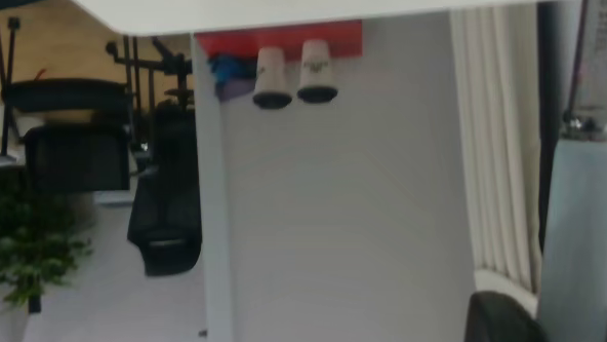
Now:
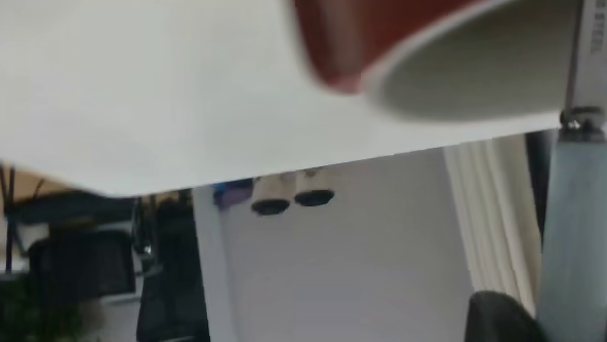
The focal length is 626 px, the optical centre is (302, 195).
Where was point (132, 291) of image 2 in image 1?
[126, 189]
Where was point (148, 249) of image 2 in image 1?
[144, 146]
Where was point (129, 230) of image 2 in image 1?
[126, 127]
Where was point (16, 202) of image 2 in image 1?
[15, 84]
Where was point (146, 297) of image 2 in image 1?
[139, 197]
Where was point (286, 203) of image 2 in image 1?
[289, 98]
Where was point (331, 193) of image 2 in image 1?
[335, 91]
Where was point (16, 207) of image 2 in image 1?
[14, 90]
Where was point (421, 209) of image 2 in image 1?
[424, 117]
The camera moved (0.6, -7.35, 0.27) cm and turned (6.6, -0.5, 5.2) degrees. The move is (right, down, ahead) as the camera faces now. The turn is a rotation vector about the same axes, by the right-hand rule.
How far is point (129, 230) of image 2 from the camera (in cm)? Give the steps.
Match in image 1: (126, 127)
Lens distortion: small
Corrected for the turn = (126, 127) rotated by (-6.6, 0.5, -5.2) degrees = (130, 215)
Shift in y = 215 - 230 = -15 px
Pixels from centre = 215 - 195 = 20 px
Depth = (focal length * move down - pixels from centre * move ahead) / shift = (626 * (-7.35) - 20 * 0.27) / (-15) = (-4601.1 - 5.4) / (-15) = -4606.5 / (-15) = 307.1 cm
